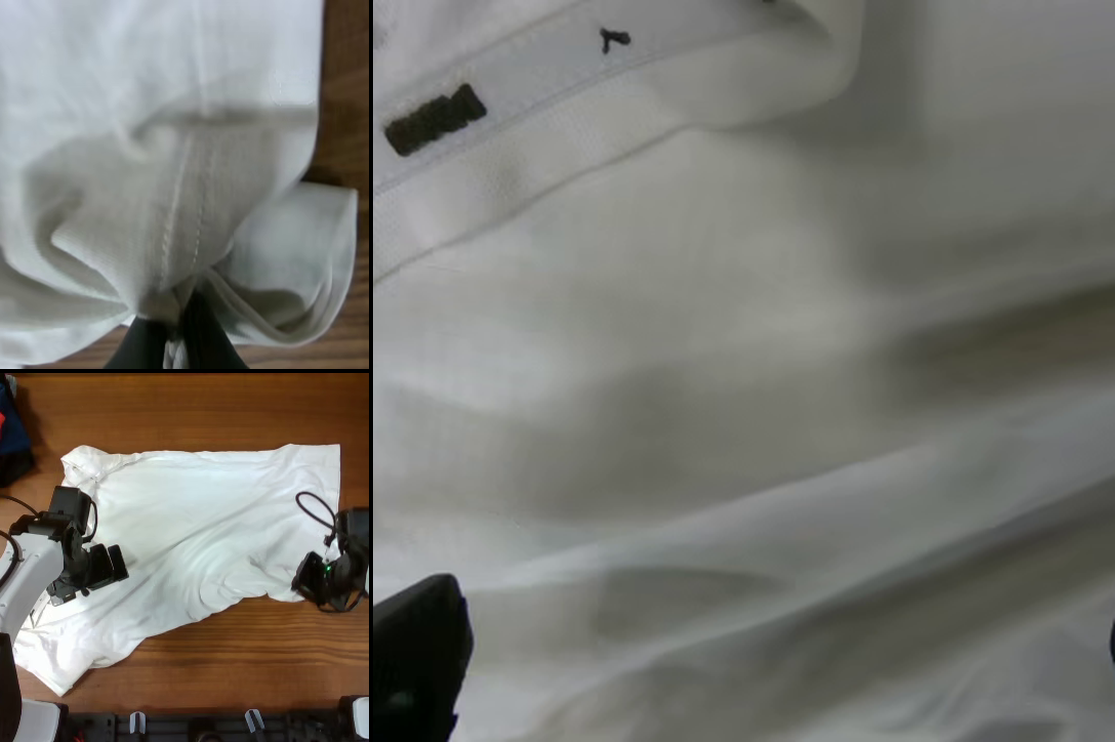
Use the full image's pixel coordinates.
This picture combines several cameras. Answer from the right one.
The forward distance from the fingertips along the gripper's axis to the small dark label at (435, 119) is 0.034 m.
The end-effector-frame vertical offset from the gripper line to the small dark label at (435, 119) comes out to 0.063 m up.
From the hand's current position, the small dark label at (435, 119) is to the left.
